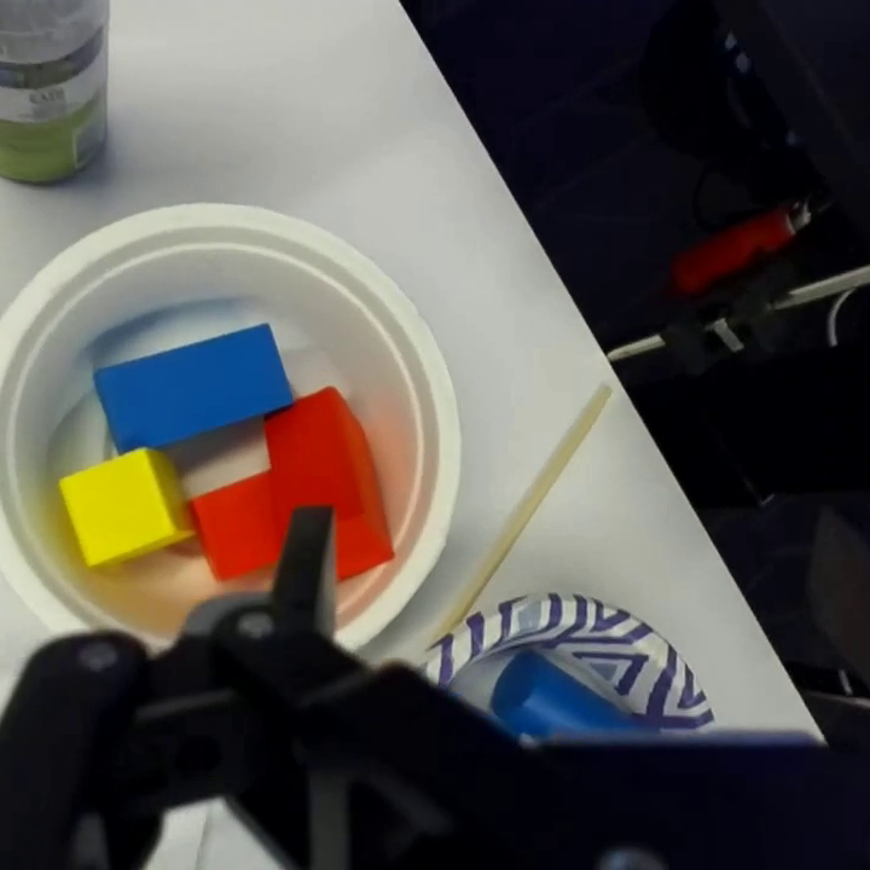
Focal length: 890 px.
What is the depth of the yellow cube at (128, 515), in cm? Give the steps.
Physical size ≈ 3.2 cm
Edge pixels: (110, 459), (142, 555)
Size in pixels = √((142 - 110)² + (555 - 459)²) = 101 px
Depth = focal length · physical size / size in pixels = 890 · 3.2 / 101 = 28.2 cm
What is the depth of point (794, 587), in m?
1.323
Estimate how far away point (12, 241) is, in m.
0.322
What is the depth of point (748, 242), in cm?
38.7
